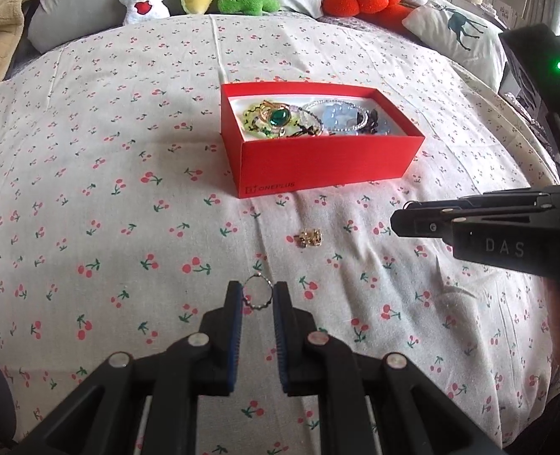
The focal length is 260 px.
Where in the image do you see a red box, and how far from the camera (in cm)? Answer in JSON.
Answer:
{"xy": [326, 162], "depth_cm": 20.0}

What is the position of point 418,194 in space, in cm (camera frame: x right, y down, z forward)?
(14.3, -3.3, 23.8)

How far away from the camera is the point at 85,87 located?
0.852ft

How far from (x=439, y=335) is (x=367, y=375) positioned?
140mm

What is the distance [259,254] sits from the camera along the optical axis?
0.590 ft

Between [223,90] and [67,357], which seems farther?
[223,90]

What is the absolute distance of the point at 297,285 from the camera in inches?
6.65

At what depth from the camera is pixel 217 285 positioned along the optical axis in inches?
6.36

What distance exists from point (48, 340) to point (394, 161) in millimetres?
325

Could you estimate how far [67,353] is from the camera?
111 millimetres

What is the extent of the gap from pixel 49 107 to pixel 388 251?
48.5cm

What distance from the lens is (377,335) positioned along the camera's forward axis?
0.157 meters

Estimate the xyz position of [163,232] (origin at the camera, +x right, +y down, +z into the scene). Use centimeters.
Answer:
(-8.3, 0.4, 17.1)

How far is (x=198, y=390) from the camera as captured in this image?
6.0 cm

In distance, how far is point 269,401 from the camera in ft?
0.404

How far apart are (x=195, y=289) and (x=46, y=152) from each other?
0.813 ft

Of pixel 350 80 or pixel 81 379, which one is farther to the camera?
pixel 350 80

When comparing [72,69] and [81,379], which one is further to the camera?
[72,69]

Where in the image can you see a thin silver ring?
(256, 292)
